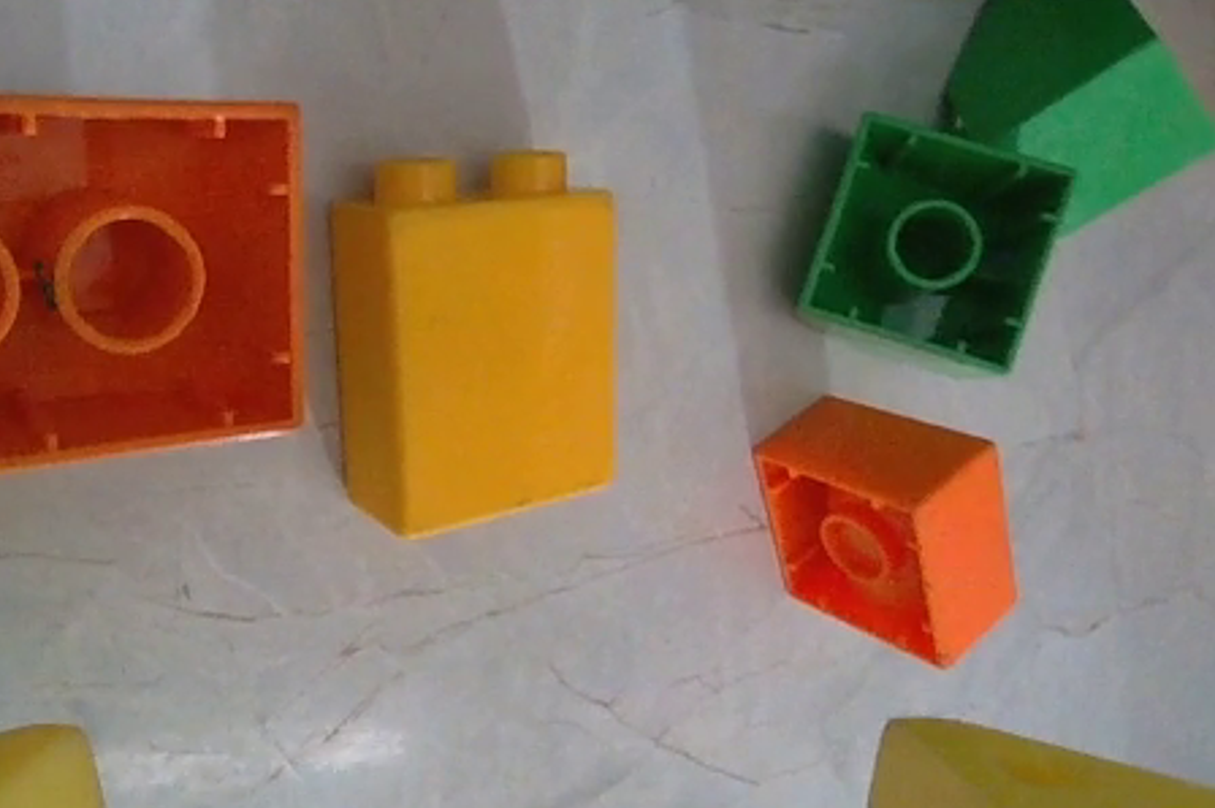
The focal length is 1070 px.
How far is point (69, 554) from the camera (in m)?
0.119
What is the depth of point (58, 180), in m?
0.096
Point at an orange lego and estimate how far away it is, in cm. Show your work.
Position in the image: (882, 500)
Endpoints: (765, 492), (1011, 567)
Apparent size = sqrt((1011 - 765)**2 + (567 - 492)**2) = 257 px
True size ~ 3.9 cm
Distance from the camera = focal length * true size / apparent size = 1070 * 3.9 / 257 = 16.2 cm
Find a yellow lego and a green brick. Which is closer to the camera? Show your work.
Yellow lego: pixel (473, 302), depth ~ 12.2 cm
Green brick: pixel (942, 223), depth ~ 16.1 cm
Compare the depths: 12.2 < 16.1
Answer: yellow lego
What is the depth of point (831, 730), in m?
0.203
